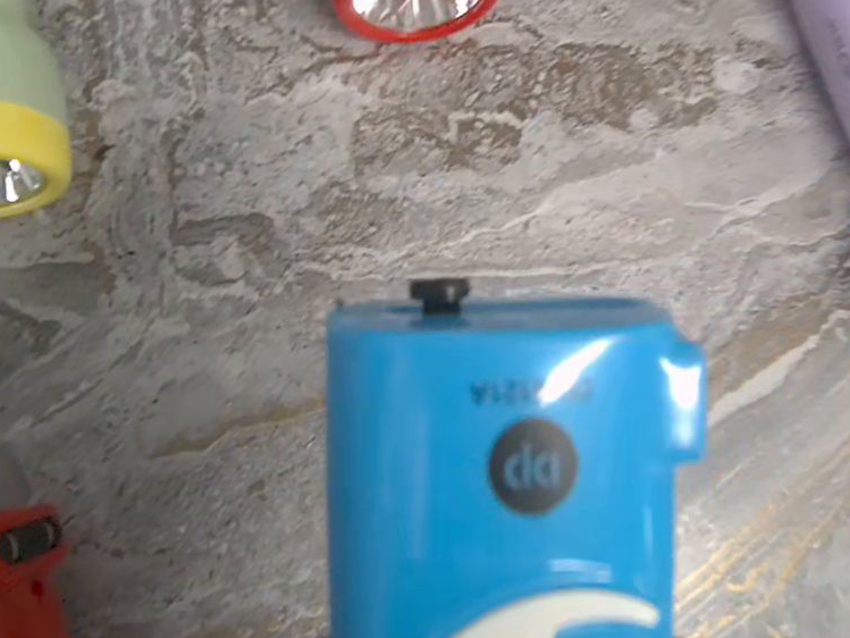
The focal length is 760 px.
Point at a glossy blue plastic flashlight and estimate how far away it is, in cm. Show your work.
Pixel: (513, 419)
Edge pixels: (333, 627), (672, 627)
Apparent size = 672 - 333 = 339 px
Physical size ≈ 3.1 cm
Distance from the camera = focal length × physical size / apparent size = 760 × 3.1 / 339 = 6.9 cm
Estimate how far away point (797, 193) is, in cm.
24.9
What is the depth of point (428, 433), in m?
0.066
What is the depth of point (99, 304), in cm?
18.7
